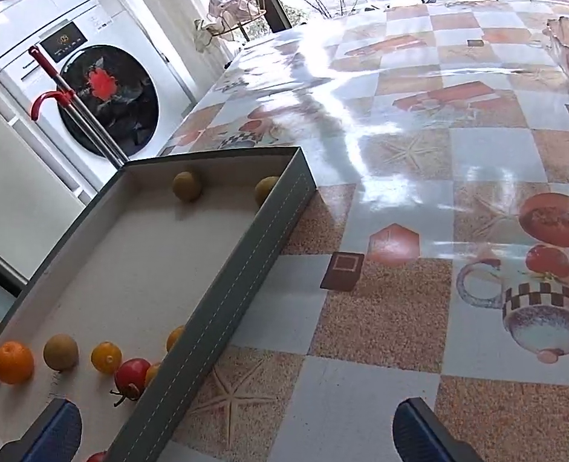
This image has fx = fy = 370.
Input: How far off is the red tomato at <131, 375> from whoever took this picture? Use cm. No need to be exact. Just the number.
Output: 18
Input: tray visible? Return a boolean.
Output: true
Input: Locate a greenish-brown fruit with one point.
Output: <61, 351>
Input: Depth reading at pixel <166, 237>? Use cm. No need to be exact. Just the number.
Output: 29
